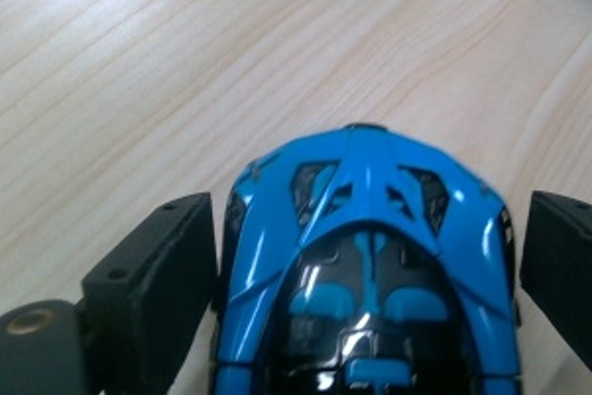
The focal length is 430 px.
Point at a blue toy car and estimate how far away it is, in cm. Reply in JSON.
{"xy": [364, 301], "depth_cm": 7.7}
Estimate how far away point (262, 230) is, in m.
0.08
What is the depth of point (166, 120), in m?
0.13
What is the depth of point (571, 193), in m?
0.13
